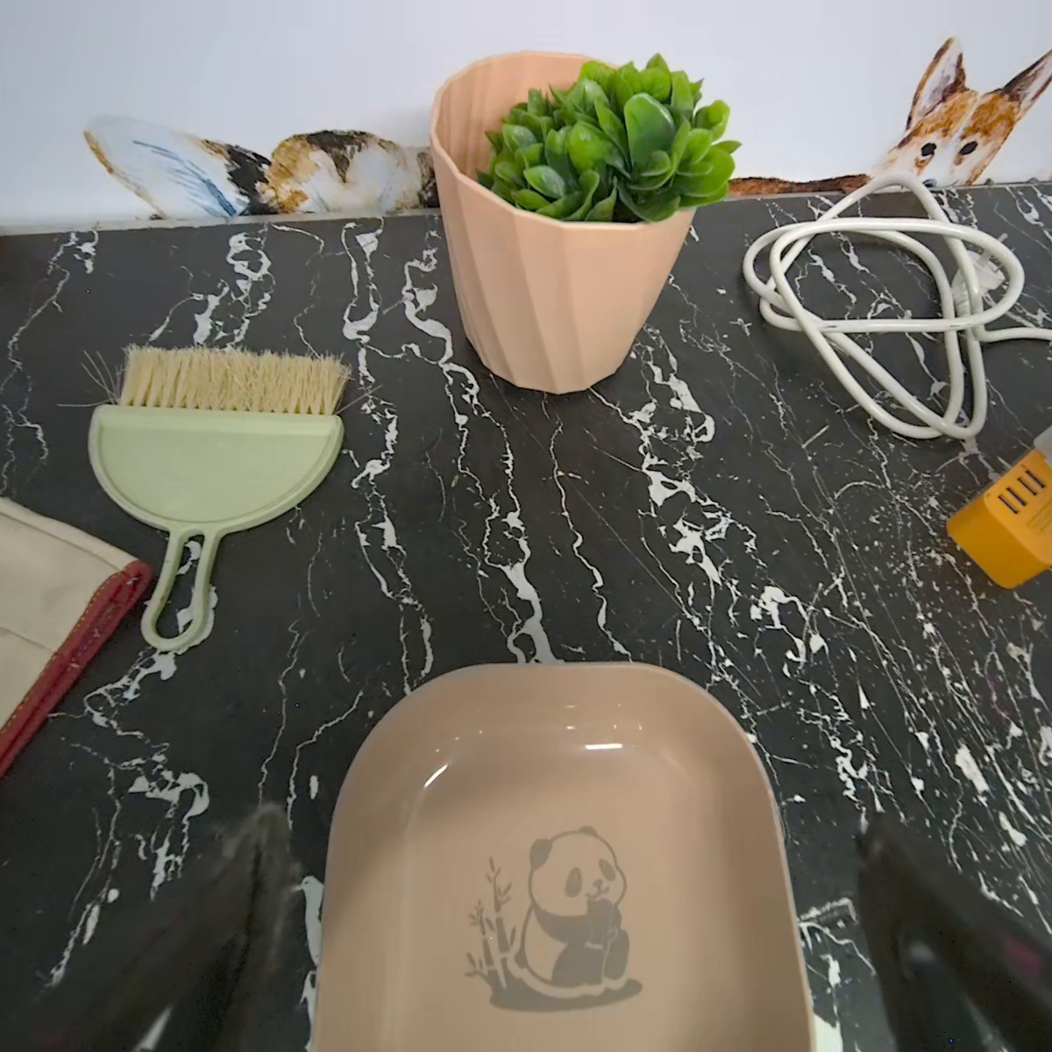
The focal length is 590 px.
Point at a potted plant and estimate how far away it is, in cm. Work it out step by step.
Location: (582, 155)
Edge pixels: (447, 238), (725, 192)
Size in pixels = sqrt((725 - 447)**2 + (238 - 192)**2) = 282 px
Physical size ~ 13.0 cm
Distance from the camera = focal length * physical size / size in pixels = 590 * 13.0 / 282 = 27.2 cm
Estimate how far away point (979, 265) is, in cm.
44.6
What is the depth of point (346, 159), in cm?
41.2
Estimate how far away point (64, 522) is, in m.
0.280
